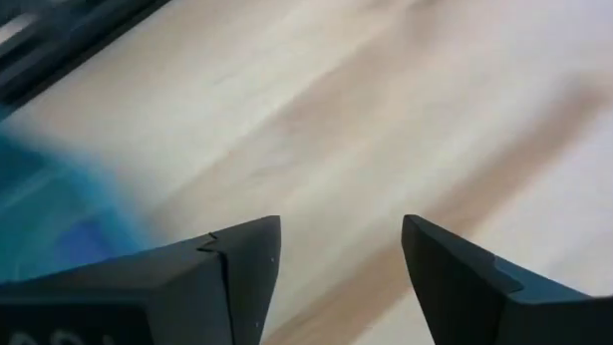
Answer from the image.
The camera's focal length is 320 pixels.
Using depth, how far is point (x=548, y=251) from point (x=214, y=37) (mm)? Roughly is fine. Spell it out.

Two hundred forty-two millimetres

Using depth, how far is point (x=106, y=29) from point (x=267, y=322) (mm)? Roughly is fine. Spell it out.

One hundred ninety-six millimetres

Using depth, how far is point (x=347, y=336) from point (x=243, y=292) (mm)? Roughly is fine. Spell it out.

One hundred thirty-seven millimetres

